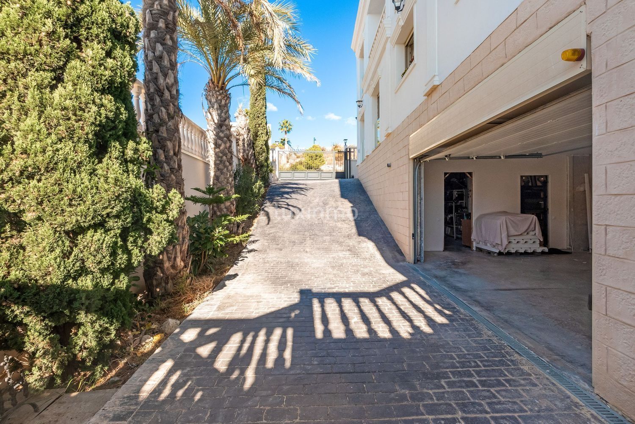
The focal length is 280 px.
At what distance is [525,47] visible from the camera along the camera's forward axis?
115 inches

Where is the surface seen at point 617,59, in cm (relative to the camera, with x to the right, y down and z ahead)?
(215, -110, 200)

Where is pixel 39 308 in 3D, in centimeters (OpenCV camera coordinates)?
(-251, 87, 251)

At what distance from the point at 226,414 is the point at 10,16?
3821 millimetres

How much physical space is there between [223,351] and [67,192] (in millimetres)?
2224

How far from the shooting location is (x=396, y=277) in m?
5.77

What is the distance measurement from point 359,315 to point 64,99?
411cm

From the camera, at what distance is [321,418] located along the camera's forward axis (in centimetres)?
215

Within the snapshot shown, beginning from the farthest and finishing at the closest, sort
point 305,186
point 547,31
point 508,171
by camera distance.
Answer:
point 305,186
point 508,171
point 547,31

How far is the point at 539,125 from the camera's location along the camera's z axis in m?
4.17

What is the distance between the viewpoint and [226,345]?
3.22 meters

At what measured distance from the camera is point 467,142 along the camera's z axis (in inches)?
194

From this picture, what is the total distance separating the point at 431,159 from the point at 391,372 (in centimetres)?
513

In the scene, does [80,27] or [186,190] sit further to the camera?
[186,190]

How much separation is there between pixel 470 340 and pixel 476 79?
137 inches

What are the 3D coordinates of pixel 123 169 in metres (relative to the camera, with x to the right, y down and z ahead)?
(-2.13, -0.46, 3.05)

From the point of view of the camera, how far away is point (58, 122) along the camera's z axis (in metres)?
2.58

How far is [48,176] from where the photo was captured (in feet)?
8.30

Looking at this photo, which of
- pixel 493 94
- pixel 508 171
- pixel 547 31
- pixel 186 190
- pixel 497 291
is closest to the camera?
pixel 547 31

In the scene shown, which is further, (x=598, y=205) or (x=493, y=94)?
(x=493, y=94)

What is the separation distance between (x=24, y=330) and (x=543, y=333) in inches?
216

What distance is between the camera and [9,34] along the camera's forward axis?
94.3 inches

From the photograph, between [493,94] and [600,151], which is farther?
[493,94]
